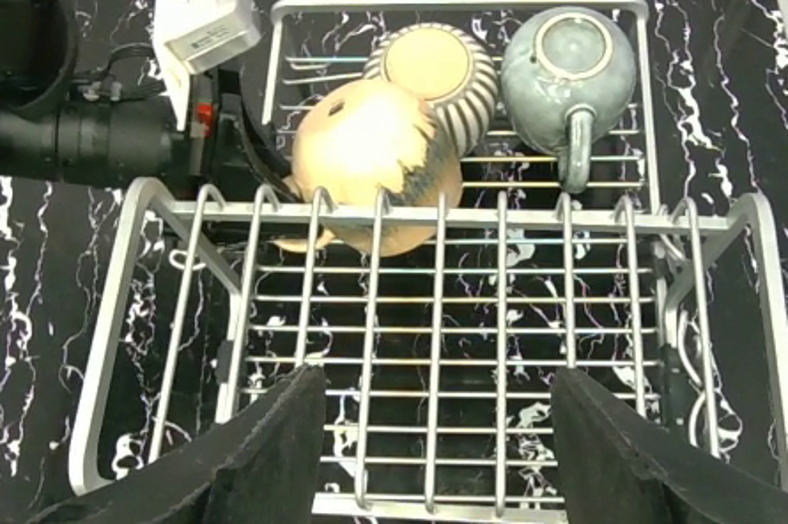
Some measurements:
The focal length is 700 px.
From the gripper's fingertips, is the grey-green cup at pixel column 571, row 57 farther than 90 centimetres away in a straight line?
No.

Which is the farther of the striped cream cup at pixel column 434, row 66 and the dish rack at pixel column 438, row 287 from the gripper's fingertips?
The striped cream cup.

